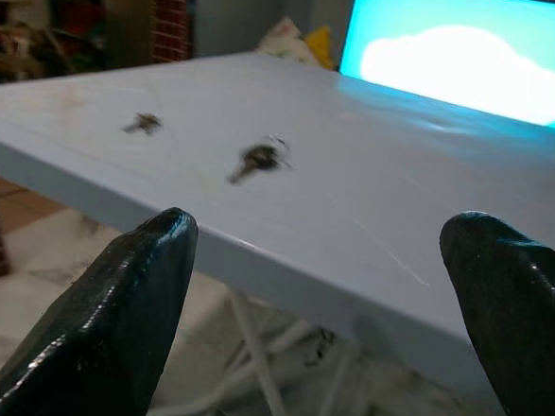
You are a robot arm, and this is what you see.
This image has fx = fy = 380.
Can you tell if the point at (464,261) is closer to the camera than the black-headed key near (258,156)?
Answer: Yes
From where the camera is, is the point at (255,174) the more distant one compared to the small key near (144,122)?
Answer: No
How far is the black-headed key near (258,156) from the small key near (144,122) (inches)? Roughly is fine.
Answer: Straight line: 6 in.
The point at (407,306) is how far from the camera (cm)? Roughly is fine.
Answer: 23 cm, roughly.
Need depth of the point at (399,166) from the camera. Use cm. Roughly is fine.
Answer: Around 43 cm.
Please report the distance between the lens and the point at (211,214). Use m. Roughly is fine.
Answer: Roughly 0.29 m.
